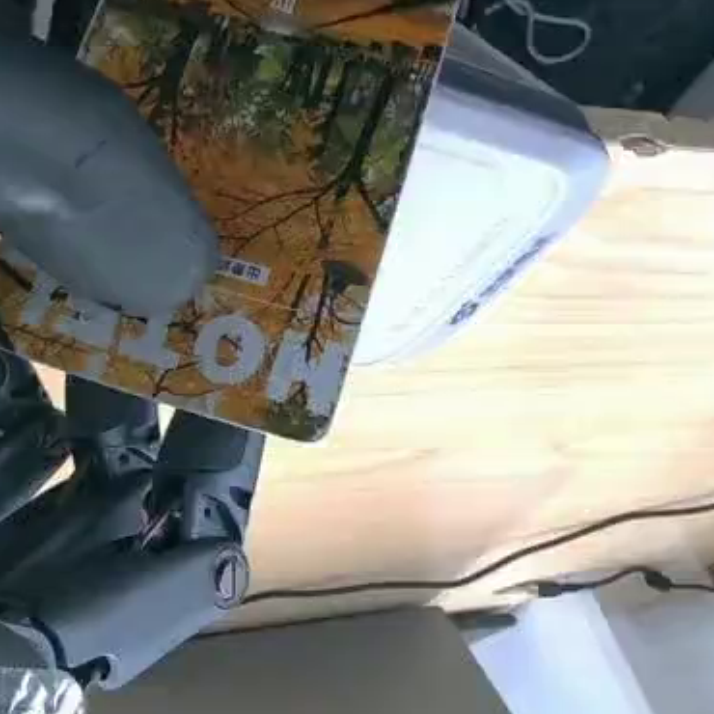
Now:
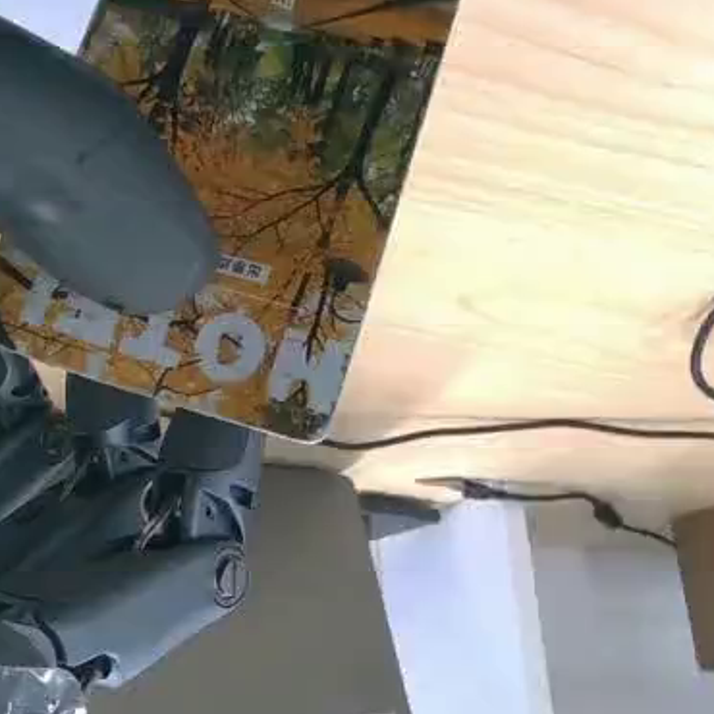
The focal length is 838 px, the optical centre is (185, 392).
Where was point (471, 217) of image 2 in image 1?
[576, 388]
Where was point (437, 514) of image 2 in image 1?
[511, 616]
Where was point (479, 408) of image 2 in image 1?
[558, 522]
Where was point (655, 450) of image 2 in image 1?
[700, 518]
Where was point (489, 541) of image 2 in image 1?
[571, 632]
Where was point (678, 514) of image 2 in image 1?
[713, 562]
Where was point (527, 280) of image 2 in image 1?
[613, 421]
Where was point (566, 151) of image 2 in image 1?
[656, 331]
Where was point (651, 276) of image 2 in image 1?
[709, 397]
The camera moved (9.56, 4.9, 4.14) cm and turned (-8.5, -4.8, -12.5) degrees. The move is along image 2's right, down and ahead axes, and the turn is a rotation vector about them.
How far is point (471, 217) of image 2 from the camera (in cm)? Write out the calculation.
In image 1: (576, 388)
Lens distortion: small
Without the rotation = (576, 388) rotated by (8.5, 4.8, 12.5) degrees = (672, 358)
Shift in x = 672 - 471 = 201 px
Pixels from centre = 672 - 185 = 487 px
Depth = (focal length × move right - pixels from centre × move ahead) / shift = (838 × 9.56 - 487 × 4.14) / 201 = (8011.28 - 2016.18) / 201 = 5995.1 / 201 = 29.8 cm
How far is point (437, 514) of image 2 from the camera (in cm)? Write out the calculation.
In image 1: (511, 616)
Lens distortion: small
Without the rotation = (511, 616) rotated by (8.5, 4.8, 12.5) degrees = (538, 565)
Shift in x = 538 - 437 = 101 px
Pixels from centre = 538 - 185 = 353 px
Depth = (focal length × move right - pixels from centre × move ahead) / shift = (838 × 9.56 - 353 × 4.14) / 101 = (8011.28 - 1461.42) / 101 = 6549.86 / 101 = 64.9 cm
